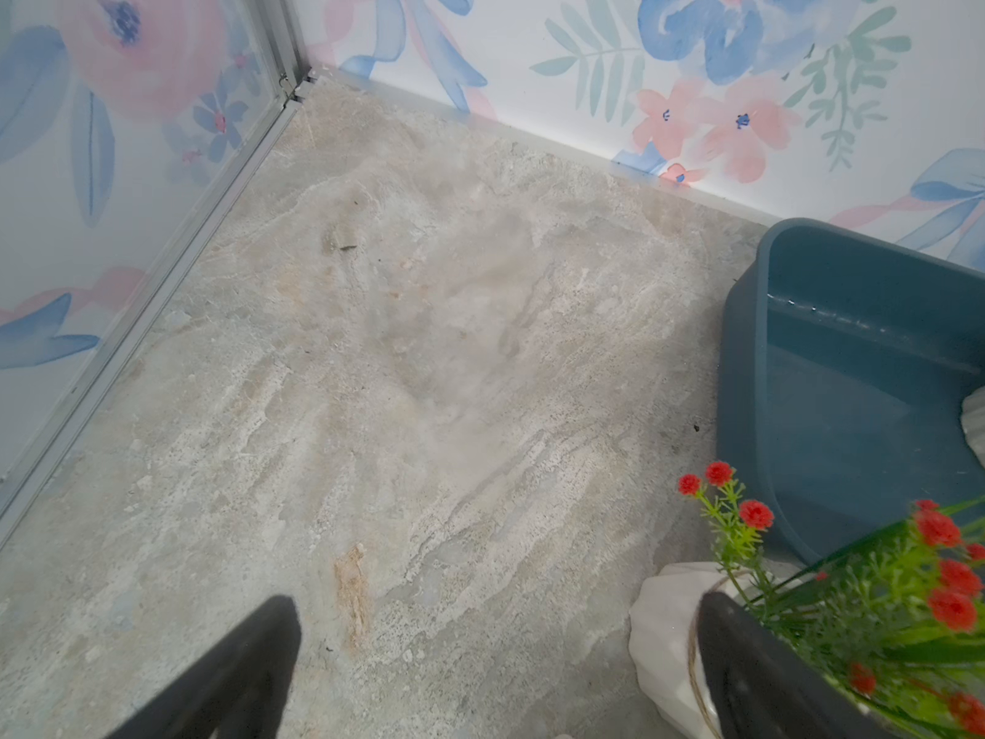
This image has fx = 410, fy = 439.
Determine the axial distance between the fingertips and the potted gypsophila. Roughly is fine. 1 in
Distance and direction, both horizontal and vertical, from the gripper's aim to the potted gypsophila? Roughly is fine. 5 in right; 1 in down
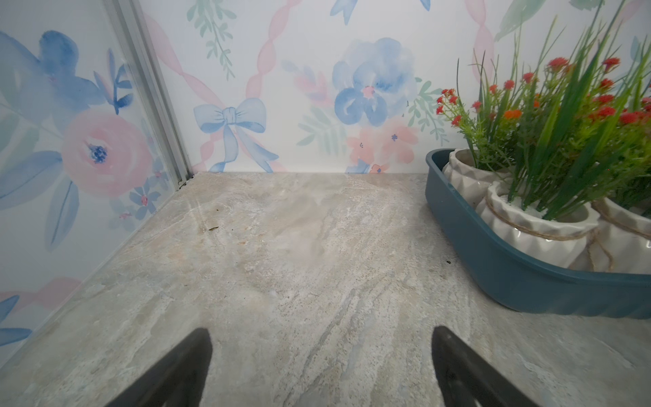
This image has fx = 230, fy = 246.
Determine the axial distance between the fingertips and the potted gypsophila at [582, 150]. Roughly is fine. 5 in
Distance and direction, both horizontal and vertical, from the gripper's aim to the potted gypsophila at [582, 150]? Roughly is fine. 8 in right; 2 in up
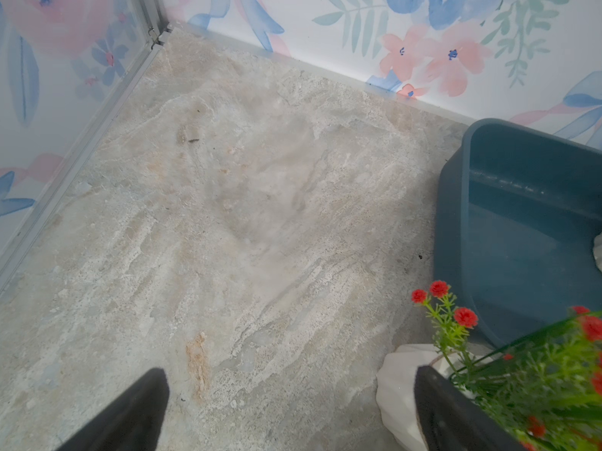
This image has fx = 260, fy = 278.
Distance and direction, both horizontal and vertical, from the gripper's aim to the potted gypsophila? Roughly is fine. 5 in right; 1 in down
